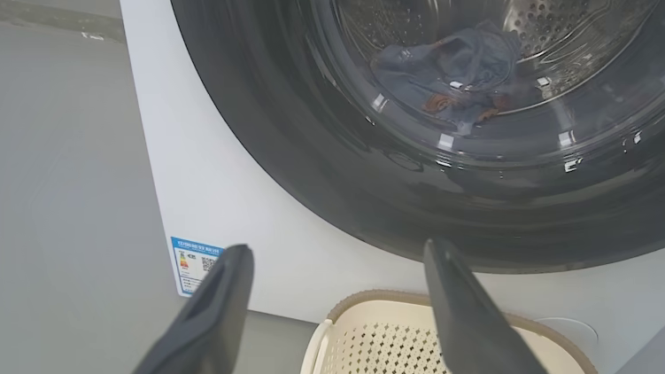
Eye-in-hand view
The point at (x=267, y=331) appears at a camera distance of 56.4 cm.
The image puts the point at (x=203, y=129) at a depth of 39.2 cm.
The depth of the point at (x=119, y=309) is 56.2 cm.
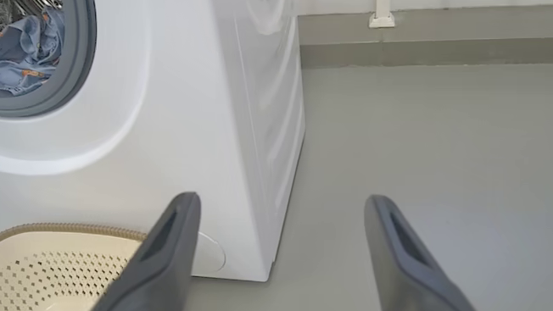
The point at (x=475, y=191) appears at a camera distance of 69.1 cm.
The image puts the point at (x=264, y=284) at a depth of 58.7 cm.
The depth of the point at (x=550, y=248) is 57.8 cm.
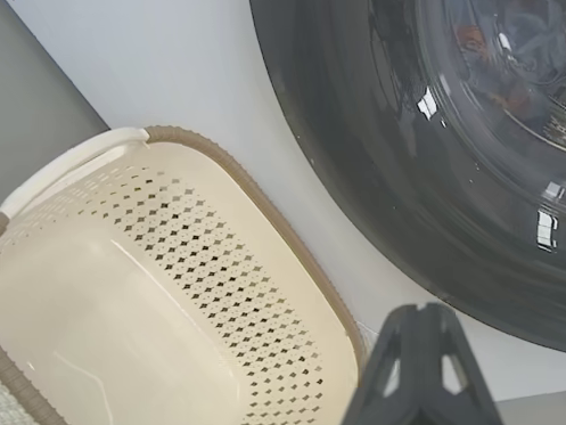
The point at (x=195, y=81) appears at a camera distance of 45.8 cm.
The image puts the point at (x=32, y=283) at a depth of 48.3 cm.
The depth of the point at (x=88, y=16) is 47.3 cm.
